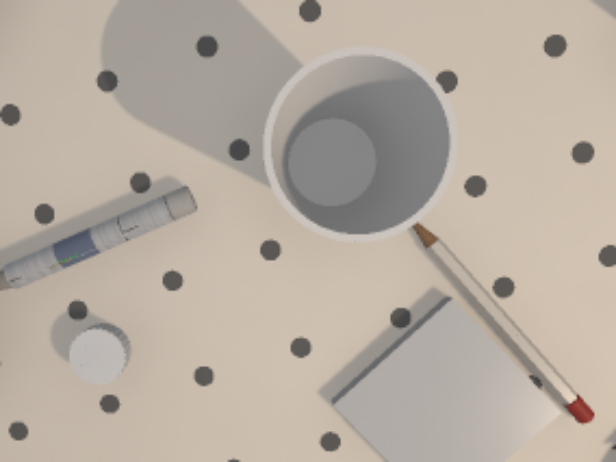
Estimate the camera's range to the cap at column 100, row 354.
286 millimetres

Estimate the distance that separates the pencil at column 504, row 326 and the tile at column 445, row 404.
50 millimetres

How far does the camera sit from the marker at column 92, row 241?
284 millimetres

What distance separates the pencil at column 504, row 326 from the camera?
311 millimetres

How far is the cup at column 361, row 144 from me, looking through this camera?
306 millimetres

